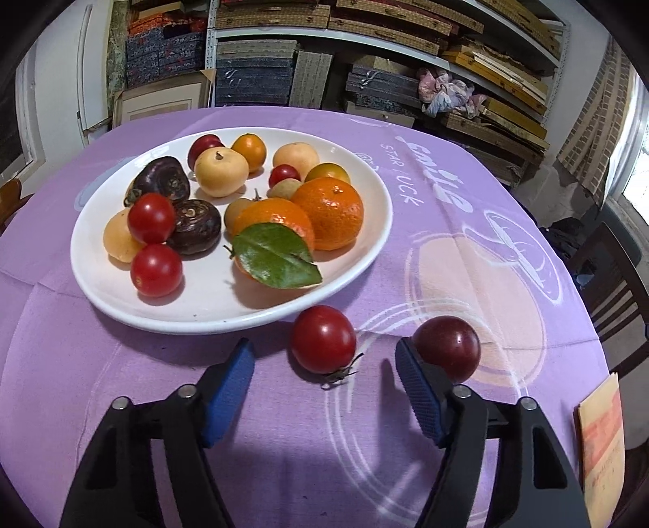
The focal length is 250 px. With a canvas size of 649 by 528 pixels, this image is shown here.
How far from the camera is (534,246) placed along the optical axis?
0.260 m

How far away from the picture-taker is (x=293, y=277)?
11.5cm

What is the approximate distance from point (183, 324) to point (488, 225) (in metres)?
0.323

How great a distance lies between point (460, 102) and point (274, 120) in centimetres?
104.3

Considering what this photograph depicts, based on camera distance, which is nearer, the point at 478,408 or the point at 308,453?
the point at 478,408

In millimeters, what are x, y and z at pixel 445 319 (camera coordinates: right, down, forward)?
(62, 22, 118)

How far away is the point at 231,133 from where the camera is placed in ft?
0.773

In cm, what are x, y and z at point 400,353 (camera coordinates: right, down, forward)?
(3.5, 3.7, 11.2)

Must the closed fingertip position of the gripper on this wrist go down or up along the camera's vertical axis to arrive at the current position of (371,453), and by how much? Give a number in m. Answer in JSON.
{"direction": "down", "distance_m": 0.050}

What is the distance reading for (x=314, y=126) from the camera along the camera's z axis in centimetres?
38.5

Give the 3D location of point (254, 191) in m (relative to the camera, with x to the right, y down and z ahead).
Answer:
(-0.063, -0.075, 0.204)

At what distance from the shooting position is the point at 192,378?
0.349 ft

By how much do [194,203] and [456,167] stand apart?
43.0cm

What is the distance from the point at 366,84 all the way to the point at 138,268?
49.02 inches

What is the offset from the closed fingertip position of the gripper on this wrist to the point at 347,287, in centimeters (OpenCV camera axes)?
(1.4, -2.8, 3.1)

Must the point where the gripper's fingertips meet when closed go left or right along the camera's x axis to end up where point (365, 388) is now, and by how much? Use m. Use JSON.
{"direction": "right", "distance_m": 0.021}

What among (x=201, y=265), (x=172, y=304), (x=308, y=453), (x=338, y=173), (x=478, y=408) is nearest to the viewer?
(x=478, y=408)

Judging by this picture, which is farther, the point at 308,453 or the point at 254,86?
the point at 254,86

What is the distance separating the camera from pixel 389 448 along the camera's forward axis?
9.9 centimetres

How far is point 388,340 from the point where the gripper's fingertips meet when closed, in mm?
38

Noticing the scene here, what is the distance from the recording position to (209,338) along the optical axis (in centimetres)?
12.2

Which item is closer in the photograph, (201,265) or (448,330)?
(448,330)

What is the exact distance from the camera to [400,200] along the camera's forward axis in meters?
0.248

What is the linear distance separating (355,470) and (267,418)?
50 mm

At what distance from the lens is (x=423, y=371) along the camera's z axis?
0.086 m

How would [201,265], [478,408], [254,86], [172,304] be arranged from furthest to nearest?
[254,86]
[201,265]
[172,304]
[478,408]

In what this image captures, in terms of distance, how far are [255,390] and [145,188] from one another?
142 mm
